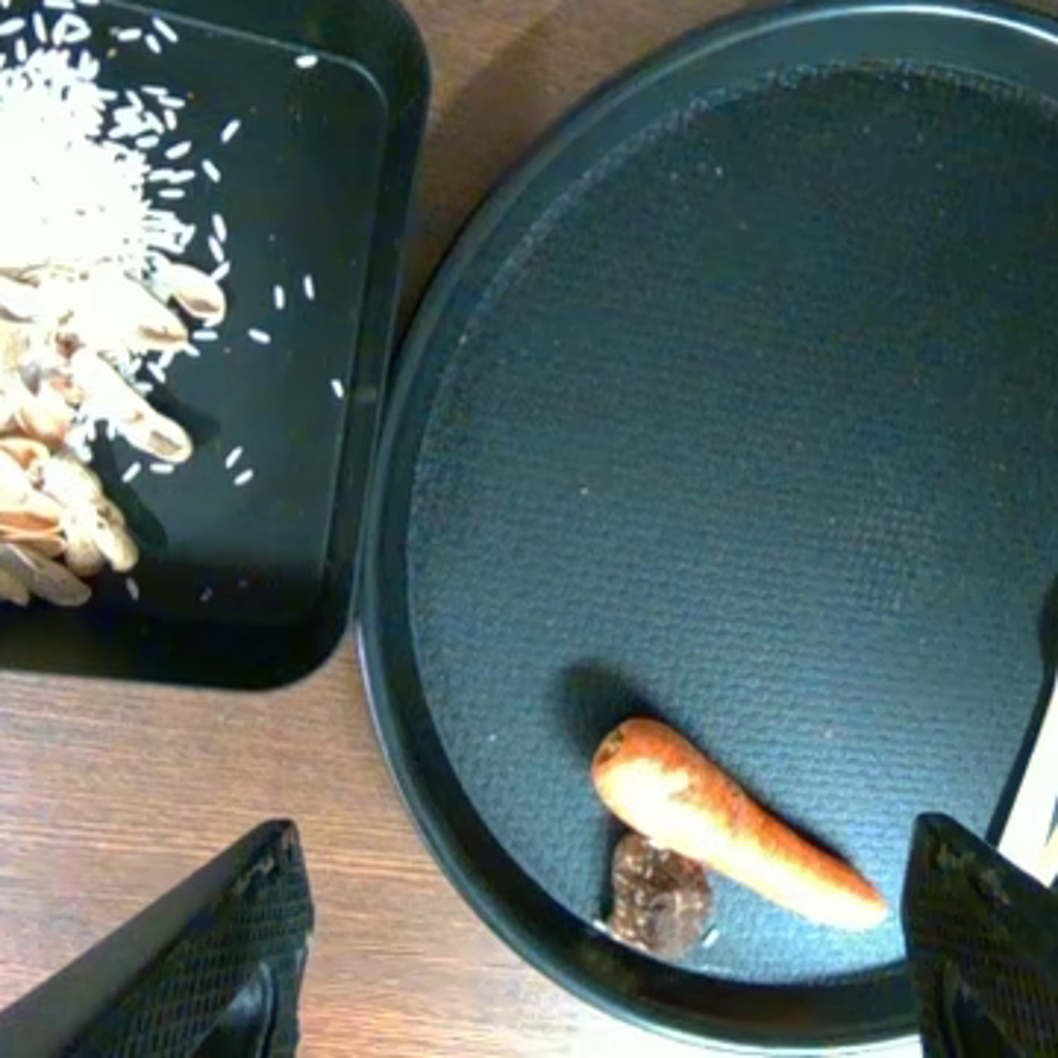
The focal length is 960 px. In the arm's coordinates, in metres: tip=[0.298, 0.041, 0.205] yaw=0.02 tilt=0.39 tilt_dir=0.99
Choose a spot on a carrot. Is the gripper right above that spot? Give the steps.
Carrot: pixel (730, 830)
Going straight down, the gripper lands at: (462, 547)
Gap right in the image ≈ 0.088 m
Gap up in the image ≈ -0.098 m
Image right, in the arm's axes = (cos(yaw), sin(yaw)) = (cos(0.02), sin(0.02)) = (1.000, 0.020)
Image up, in the arm's axes = (-sin(yaw), cos(yaw)) = (-0.020, 1.000)
Move = gap right × image right + gap up × image up = 0.088 × (1.000, 0.020) + (-0.098) × (-0.020, 1.000) = (0.090, -0.096) m
Target = tip + move = (0.298, 0.041) + (0.090, -0.096) = (0.388, -0.055) m
Length of the move = √(0.090² + (-0.096)²) = 0.132 m
Lined up (within 0.02 m)? 0.132 ≥ 0.02, so no
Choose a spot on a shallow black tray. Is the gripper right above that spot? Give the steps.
Shallow black tray: pixel (377, 354)
Going straight down, the gripper lands at: (462, 547)
Gap right in the image ≈ -0.025 m
Gap up in the image ≈ 0.060 m
Image right, in the arm's axes = (cos(yaw), sin(yaw)) = (cos(0.02), sin(0.02)) = (1.000, 0.020)
Image up, in the arm's axes = (-sin(yaw), cos(yaw)) = (-0.020, 1.000)
Move = gap right × image right + gap up × image up = -0.025 × (1.000, 0.020) + 0.060 × (-0.020, 1.000) = (-0.026, 0.059) m
Target = tip + move = (0.298, 0.041) + (-0.026, 0.059) = (0.272, 0.100) m
Length of the move = √((-0.026)² + 0.059²) = 0.064 m
Lined up (within 0.02 m)? 0.064 ≥ 0.02, so no
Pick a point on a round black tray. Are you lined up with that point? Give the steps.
Round black tray: pixel (847, 383)
Going straight down, the gripper lands at: (462, 547)
Gap right in the image ≈ 0.129 m
Gap up in the image ≈ 0.053 m
Image right, in the arm's axes = (cos(yaw), sin(yaw)) = (cos(0.02), sin(0.02)) = (1.000, 0.020)
Image up, in the arm's axes = (-sin(yaw), cos(yaw)) = (-0.020, 1.000)
Move = gap right × image right + gap up × image up = 0.129 × (1.000, 0.020) + 0.053 × (-0.020, 1.000) = (0.128, 0.056) m
Target = tip + move = (0.298, 0.041) + (0.128, 0.056) = (0.426, 0.097) m
Length of the move = √(0.128² + 0.056²) = 0.140 m
Lined up (within 0.02 m)? 0.140 ≥ 0.02, so no
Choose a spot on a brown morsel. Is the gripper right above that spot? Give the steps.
Brown morsel: pixel (656, 883)
Going straight down, the gripper lands at: (462, 547)
Gap right in the image ≈ 0.065 m
Gap up in the image ≈ -0.120 m
Image right, in the arm's axes = (cos(yaw), sin(yaw)) = (cos(0.02), sin(0.02)) = (1.000, 0.020)
Image up, in the arm's axes = (-sin(yaw), cos(yaw)) = (-0.020, 1.000)
Move = gap right × image right + gap up × image up = 0.065 × (1.000, 0.020) + (-0.120) × (-0.020, 1.000) = (0.067, -0.119) m
Target = tip + move = (0.298, 0.041) + (0.067, -0.119) = (0.365, -0.078) m
Length of the move = √(0.067² + (-0.119)²) = 0.137 m
Lined up (within 0.02 m)? 0.137 ≥ 0.02, so no
